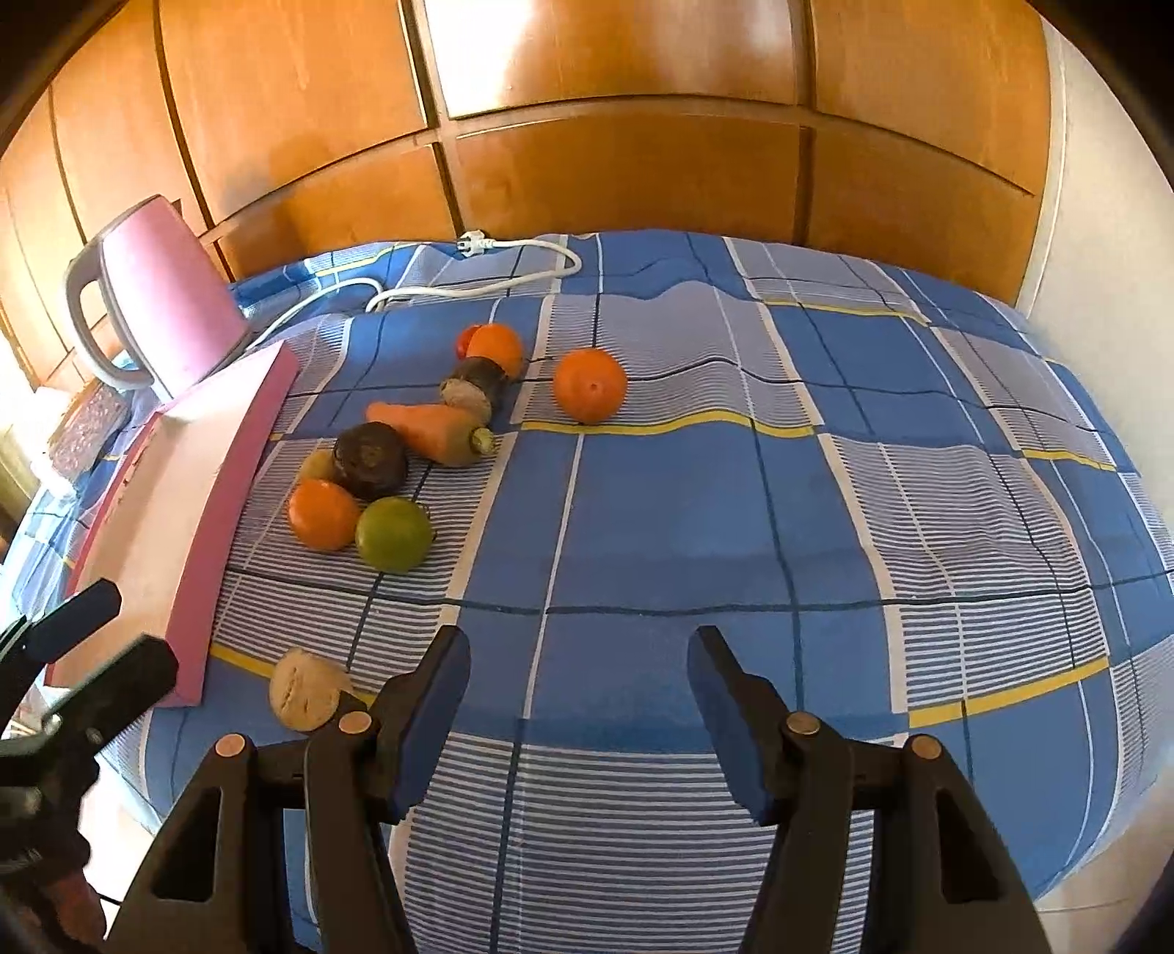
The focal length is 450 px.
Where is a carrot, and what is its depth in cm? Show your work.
Pixel: (446, 435)
Endpoints: (420, 456), (439, 405)
Apparent size = √((439 − 420)² + (456 − 405)²) = 54 px
Actual size ≈ 2.7 cm
Distance = focal length × actual size ÷ apparent size = 450 × 2.7 ÷ 54 = 22.5 cm
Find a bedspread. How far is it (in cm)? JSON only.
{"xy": [845, 465], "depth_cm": 19.5}
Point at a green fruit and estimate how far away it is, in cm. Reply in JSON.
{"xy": [393, 534], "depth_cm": 17.2}
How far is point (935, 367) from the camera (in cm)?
24.2
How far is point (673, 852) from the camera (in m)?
0.107
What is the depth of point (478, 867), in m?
0.108
